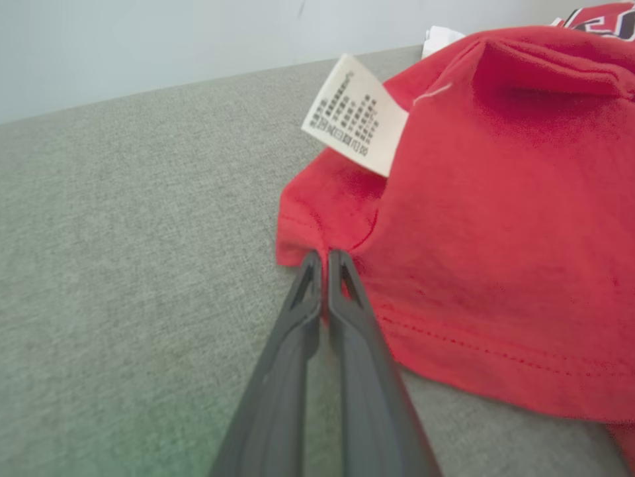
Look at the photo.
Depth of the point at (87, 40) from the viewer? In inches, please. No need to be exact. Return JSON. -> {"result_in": 12}
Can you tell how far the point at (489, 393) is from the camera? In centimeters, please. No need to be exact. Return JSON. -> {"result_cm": 9}
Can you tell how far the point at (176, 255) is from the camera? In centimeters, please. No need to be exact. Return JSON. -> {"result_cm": 12}
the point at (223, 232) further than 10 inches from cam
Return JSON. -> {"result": false}
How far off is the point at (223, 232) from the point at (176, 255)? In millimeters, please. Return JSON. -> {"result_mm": 19}
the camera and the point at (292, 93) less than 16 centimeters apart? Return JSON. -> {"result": false}
